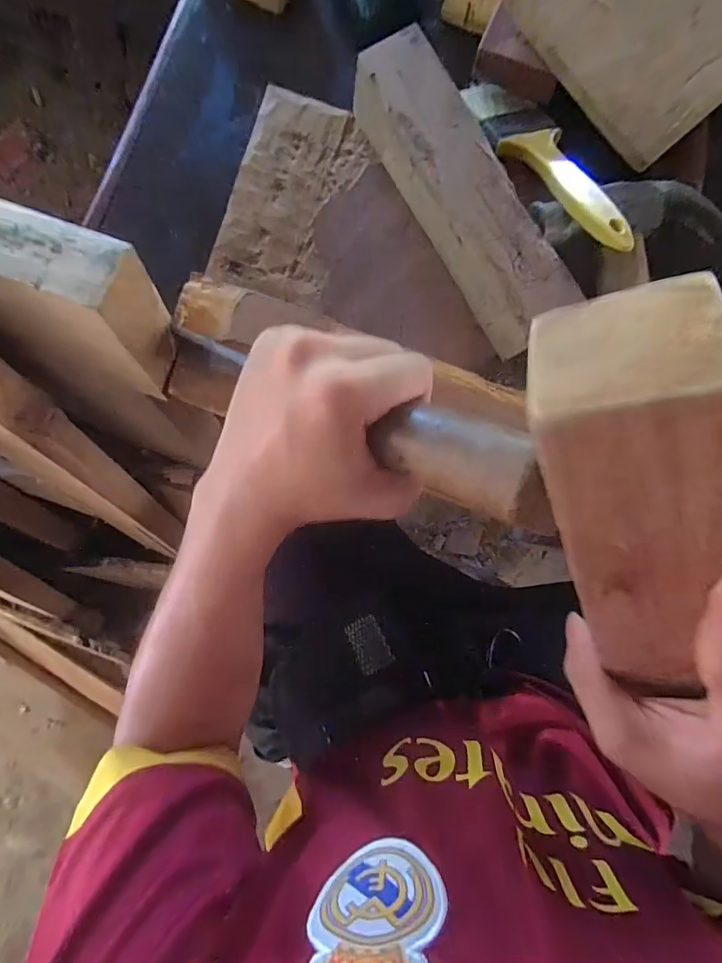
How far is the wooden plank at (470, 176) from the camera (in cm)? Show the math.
Edges: (369, 47), (533, 319)
Real span across the view ≈ 19.2 cm
Span in the image = √((533 − 369)² + (319 − 47)²) = 318 px
Focal length ≈ 470 px
Distance = focal length × real span / span in the image = 470 × 19.2 / 318 = 28.4 cm
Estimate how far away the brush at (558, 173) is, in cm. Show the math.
Edges: (464, 89), (632, 249)
Real span across the view ≈ 14.5 cm
Span in the image = √((632 − 464)² + (249 − 89)²) = 232 px
Distance = focal length × real span / span in the image = 470 × 14.5 / 232 = 29.4 cm
